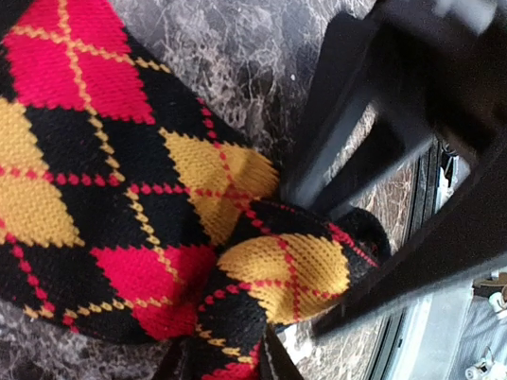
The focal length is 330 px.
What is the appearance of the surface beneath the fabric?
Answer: The surface is mottled in grey and brown tones with a marble-like or stone-like pattern.
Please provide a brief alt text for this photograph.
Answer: Black robotic gripper fingers reach toward a red, yellow and black argyle knitted item.
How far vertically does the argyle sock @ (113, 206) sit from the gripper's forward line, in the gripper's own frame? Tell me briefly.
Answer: Shift 46mm up to line up.
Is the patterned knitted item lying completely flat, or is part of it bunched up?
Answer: Part of the knitted item is bunched up near the gripper's fingers.
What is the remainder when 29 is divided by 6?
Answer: The remainder is 5, because 6 multiplied by 4 is 24 and 29 minus 24 is 5.
